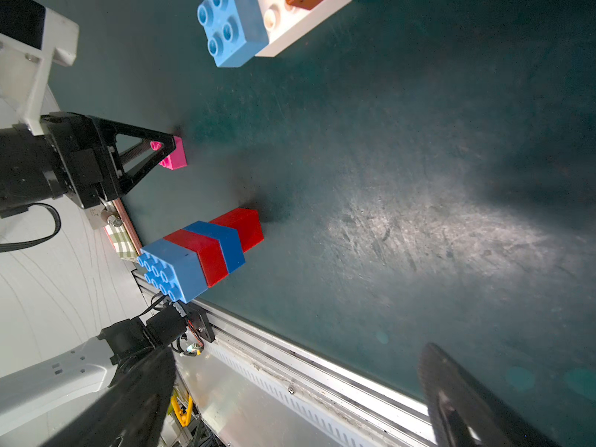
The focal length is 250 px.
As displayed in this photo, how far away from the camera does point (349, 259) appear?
0.661ft

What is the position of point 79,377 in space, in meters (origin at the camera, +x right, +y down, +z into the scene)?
(-0.322, 0.210, 0.358)

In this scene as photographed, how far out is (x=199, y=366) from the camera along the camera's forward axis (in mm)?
599

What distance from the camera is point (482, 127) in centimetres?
12.4

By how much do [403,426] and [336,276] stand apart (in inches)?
5.64

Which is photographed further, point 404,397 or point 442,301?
point 404,397

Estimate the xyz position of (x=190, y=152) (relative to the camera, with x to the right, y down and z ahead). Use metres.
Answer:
(-0.126, -0.078, 0.287)

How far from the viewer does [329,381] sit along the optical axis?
277 millimetres

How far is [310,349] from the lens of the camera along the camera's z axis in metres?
0.28

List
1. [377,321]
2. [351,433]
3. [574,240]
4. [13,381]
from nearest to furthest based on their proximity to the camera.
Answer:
[574,240] < [377,321] < [351,433] < [13,381]

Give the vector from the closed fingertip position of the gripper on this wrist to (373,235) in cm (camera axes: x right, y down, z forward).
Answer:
(5.6, -4.2, 8.5)

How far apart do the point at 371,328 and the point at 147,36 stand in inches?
13.90

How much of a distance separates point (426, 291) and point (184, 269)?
0.569 feet

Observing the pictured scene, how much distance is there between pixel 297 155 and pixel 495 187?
12.4 centimetres

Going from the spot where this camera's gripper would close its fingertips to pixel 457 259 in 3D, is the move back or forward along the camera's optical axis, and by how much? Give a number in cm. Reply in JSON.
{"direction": "forward", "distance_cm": 5.7}

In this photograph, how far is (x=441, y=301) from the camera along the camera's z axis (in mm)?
168

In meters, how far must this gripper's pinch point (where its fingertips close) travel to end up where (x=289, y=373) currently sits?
0.27

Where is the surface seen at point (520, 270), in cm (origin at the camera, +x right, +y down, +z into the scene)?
(11.6, 2.3, 13.6)

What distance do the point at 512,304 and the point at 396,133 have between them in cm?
11.0

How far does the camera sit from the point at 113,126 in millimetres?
224

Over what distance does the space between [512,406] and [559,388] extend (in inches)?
1.26

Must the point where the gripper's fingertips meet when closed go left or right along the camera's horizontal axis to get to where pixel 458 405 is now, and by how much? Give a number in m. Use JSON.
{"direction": "right", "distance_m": 0.053}

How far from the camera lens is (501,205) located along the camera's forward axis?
0.427 ft

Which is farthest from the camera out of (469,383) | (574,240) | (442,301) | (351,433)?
(351,433)

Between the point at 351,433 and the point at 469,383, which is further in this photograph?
the point at 351,433

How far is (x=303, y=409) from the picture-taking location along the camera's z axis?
0.34 meters

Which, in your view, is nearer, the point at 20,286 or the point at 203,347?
the point at 203,347
